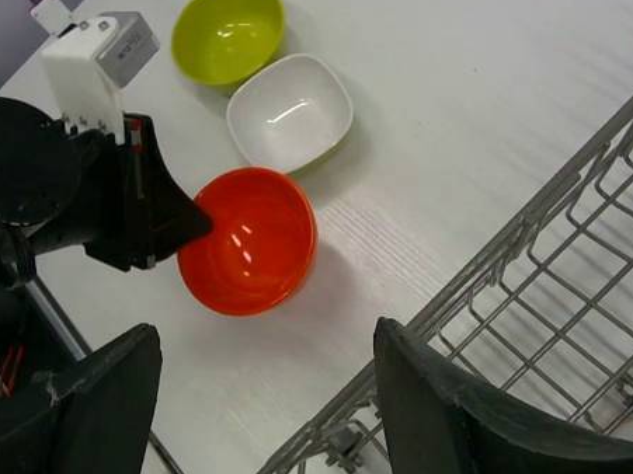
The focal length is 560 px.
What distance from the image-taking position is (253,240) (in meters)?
0.446

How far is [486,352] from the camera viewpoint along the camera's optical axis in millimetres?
421

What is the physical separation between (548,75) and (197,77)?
1.002 ft

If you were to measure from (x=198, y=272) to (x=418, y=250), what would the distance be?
6.99 inches

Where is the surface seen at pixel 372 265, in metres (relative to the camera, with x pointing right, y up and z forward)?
(0.046, -0.024, 0.462)

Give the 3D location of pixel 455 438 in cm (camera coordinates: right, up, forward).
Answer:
(2.0, -2.9, 7.9)

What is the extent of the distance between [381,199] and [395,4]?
192 mm

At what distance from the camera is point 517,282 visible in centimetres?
42.9

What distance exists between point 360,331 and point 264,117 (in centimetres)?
21.3

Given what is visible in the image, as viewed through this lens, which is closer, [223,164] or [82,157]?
[82,157]

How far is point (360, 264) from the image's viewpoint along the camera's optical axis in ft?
1.523

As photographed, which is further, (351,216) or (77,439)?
(351,216)

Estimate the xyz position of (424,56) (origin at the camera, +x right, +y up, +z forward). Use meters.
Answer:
(0.095, 0.160, 0.503)

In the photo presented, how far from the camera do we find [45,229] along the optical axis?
298 millimetres

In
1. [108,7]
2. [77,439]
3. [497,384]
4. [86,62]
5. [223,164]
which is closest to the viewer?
[77,439]

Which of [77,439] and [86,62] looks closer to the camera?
[77,439]

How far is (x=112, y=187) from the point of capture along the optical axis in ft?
1.073

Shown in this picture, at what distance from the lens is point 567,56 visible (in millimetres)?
470

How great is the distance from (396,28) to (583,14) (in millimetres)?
155

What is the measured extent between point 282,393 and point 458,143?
0.831 ft

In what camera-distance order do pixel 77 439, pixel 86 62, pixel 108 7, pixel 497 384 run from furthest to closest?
pixel 108 7 > pixel 497 384 > pixel 86 62 > pixel 77 439

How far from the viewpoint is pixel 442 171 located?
18.46 inches

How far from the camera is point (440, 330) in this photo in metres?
0.417
